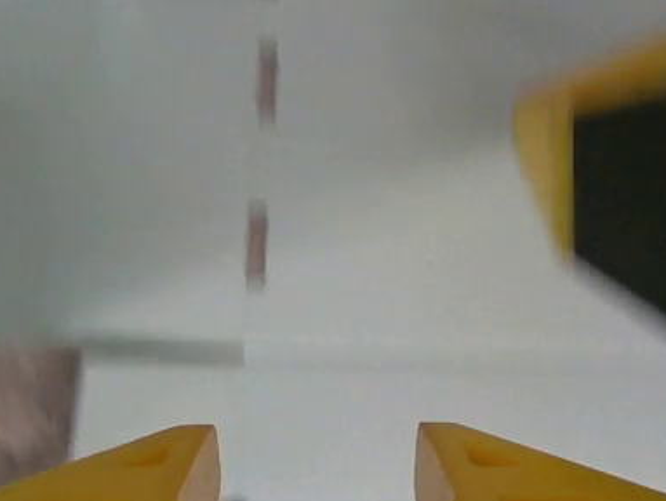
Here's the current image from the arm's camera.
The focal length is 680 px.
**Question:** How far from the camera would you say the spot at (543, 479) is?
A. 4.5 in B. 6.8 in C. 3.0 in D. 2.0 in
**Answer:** C. 3.0 in

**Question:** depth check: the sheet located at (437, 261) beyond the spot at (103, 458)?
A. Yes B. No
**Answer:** A. Yes

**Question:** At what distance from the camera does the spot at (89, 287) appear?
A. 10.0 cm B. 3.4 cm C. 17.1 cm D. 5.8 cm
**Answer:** C. 17.1 cm

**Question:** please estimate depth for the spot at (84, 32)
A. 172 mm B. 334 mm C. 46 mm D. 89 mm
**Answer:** A. 172 mm

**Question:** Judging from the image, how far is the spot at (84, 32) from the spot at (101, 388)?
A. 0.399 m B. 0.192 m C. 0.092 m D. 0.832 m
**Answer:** C. 0.092 m

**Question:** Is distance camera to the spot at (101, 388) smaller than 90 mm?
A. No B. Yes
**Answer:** A. No

